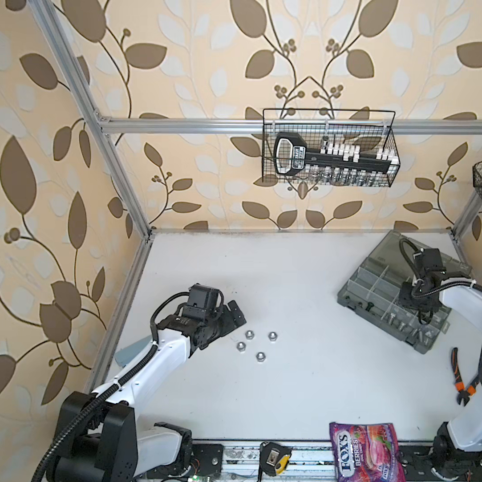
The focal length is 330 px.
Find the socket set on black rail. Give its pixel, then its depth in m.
(330, 164), 0.864 m
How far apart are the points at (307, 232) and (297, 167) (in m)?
0.392
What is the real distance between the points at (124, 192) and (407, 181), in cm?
94.8
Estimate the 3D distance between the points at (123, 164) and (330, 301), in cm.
79.3
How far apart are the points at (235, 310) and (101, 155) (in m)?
0.643
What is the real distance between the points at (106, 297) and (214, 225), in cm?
44.8
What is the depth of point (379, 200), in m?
1.156
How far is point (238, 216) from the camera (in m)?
1.209
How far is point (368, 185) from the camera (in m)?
0.910
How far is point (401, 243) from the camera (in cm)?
82.7
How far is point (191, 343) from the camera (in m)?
0.603
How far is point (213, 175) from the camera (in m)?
1.074
